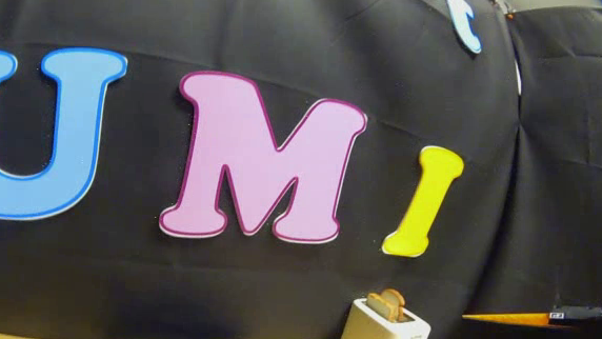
Between point column 99, row 336 and point column 422, row 294, which is at greater depth?
point column 422, row 294
At what distance from the camera does point column 345, row 187 appear? Roughly is fine. Spell it out.
sixty-five centimetres
Say which is more distant from the camera: point column 248, row 25 or point column 98, row 98.
point column 248, row 25
Can you tell if point column 17, row 255 is closer to the camera than point column 334, row 272? Write 1 for yes and 0 for no.
1
